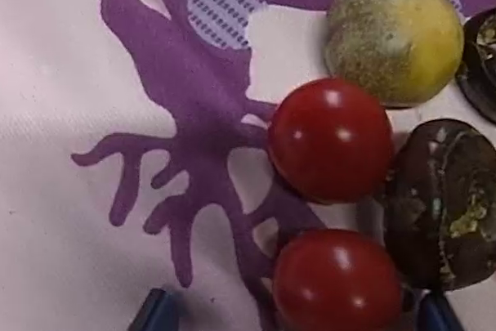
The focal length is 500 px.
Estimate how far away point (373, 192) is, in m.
0.121
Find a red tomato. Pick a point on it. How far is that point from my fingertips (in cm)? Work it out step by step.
Where the fingertips would meet: at (294, 302), depth: about 13.1 cm
Red tomato: at (334, 279), depth: about 10.6 cm
Forward = object depth - fingertip depth = 10.6 - 13.1 = -2.5 cm
Right of the fingertips: about 0.9 cm
Down from the fingertips: about -1.2 cm
Distance = sqrt(forward^2 + right^2 + down^2) = sqrt((-2.5)^2 + 0.9^2 + (-1.2)^2) = 2.9 cm
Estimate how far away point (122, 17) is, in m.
0.134
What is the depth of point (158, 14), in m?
0.136
